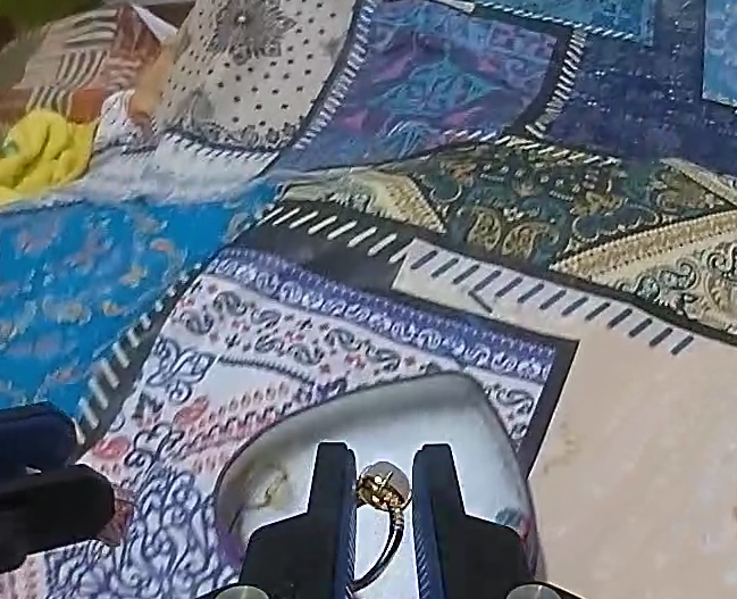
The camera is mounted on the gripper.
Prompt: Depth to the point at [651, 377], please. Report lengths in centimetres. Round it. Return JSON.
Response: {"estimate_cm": 27}

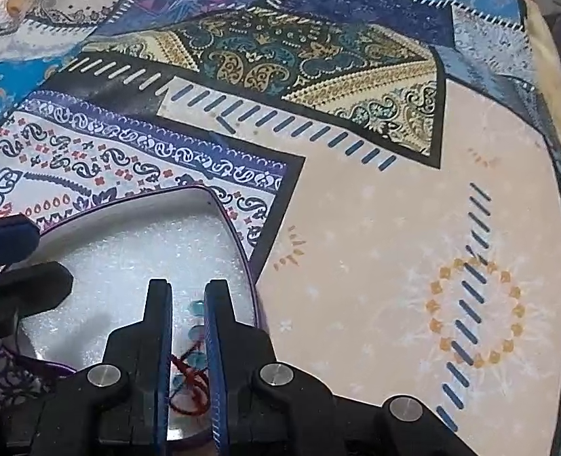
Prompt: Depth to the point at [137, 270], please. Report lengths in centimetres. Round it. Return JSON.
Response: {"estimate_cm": 15}

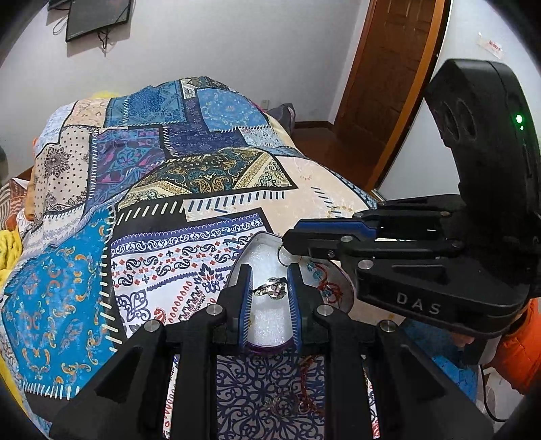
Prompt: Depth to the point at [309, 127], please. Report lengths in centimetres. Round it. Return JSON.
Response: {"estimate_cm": 201}

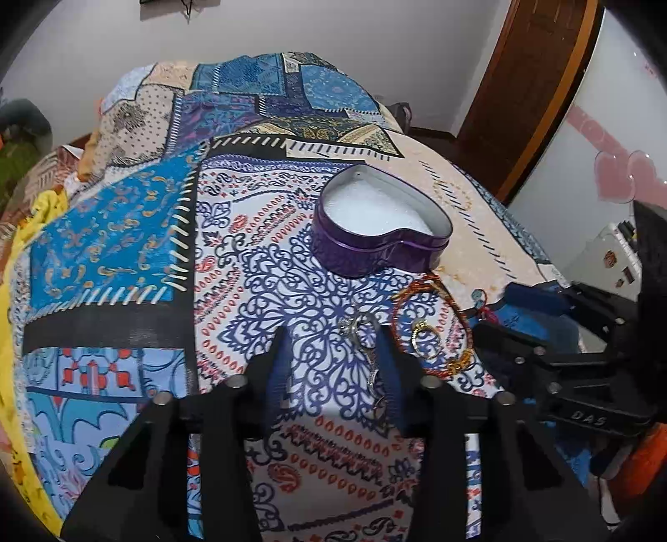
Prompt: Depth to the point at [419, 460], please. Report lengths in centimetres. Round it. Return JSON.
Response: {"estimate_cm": 10}

